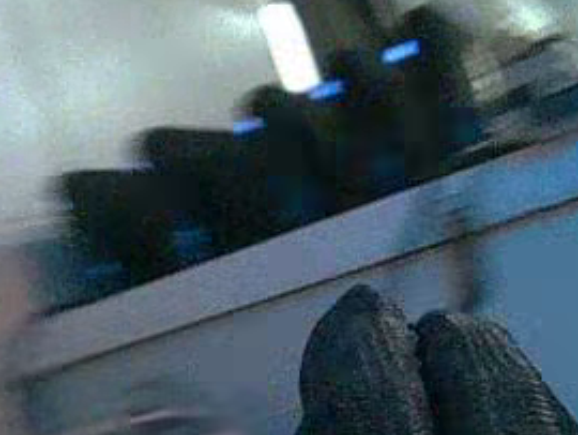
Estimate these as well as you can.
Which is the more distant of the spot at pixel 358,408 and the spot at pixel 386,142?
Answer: The spot at pixel 386,142
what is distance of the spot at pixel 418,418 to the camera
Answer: 2.8 in
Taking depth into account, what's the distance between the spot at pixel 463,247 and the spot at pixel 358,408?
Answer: 17.1 in
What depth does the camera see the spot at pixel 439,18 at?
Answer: 22.1 in
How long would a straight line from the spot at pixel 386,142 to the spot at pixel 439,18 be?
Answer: 3.4 in
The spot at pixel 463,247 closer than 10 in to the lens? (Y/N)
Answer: N
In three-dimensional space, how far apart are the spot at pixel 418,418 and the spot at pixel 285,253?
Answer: 18.8 in
